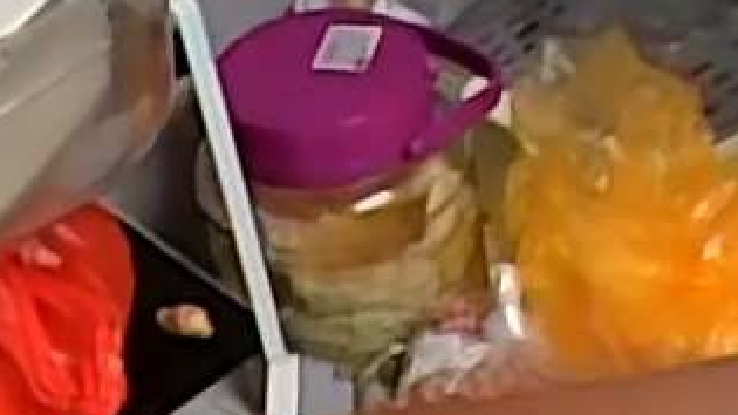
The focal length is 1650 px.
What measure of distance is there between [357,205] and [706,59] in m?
0.25

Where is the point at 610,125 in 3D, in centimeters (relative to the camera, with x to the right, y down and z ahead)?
(12.0, -4.1, 84.5)

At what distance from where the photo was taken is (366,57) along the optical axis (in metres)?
0.89

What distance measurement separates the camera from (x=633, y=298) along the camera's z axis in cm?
83.7

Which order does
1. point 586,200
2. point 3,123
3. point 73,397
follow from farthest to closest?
point 586,200
point 73,397
point 3,123

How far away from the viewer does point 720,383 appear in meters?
0.41

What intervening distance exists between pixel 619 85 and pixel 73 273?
29.9 centimetres

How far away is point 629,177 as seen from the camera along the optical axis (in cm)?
84.8

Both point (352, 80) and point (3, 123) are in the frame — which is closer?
point (3, 123)

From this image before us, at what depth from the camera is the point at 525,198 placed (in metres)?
0.89

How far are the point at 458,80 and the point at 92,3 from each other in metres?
0.42

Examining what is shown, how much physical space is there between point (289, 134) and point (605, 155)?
159mm

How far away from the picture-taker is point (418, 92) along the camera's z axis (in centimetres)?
90.9

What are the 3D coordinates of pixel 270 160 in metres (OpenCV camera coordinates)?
(-0.050, -0.024, 0.845)

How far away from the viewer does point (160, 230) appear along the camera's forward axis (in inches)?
34.82

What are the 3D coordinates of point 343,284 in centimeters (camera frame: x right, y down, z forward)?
(-1.4, 4.1, 88.6)

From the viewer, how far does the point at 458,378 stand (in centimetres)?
85.4

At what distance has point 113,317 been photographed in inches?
30.07

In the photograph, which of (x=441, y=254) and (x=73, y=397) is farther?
(x=441, y=254)

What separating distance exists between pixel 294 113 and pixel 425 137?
0.07 metres

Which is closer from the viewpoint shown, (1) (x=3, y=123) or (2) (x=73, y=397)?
(1) (x=3, y=123)

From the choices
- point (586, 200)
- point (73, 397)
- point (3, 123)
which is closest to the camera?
point (3, 123)

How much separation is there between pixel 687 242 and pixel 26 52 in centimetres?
42.3
